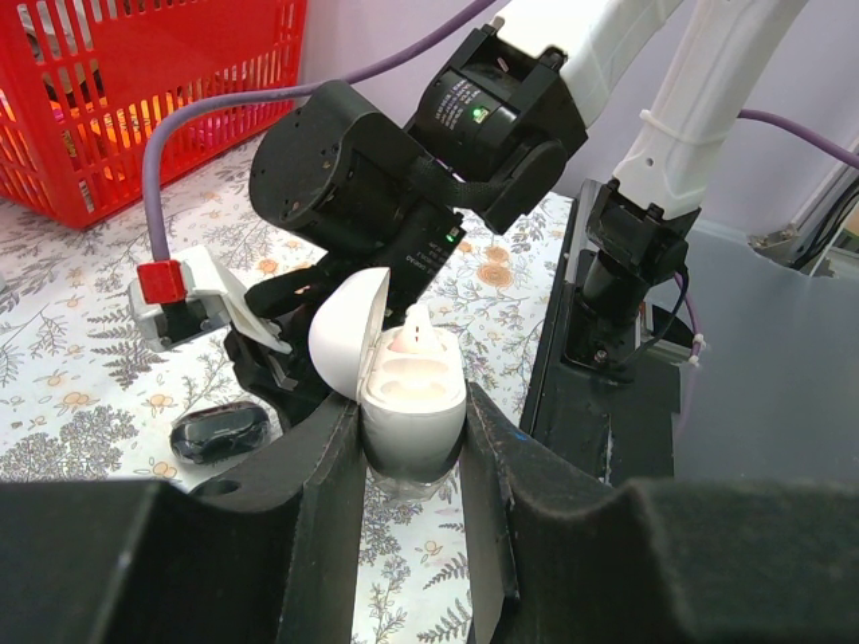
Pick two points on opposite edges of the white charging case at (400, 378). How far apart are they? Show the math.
Actual size: about 5.2 cm
Edges: (345, 281), (451, 466)
Size in pixels = sqrt((451 - 345)^2 + (466 - 281)^2) = 213 px
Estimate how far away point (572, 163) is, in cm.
76.7
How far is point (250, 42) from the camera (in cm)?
61.2
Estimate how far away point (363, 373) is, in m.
0.116
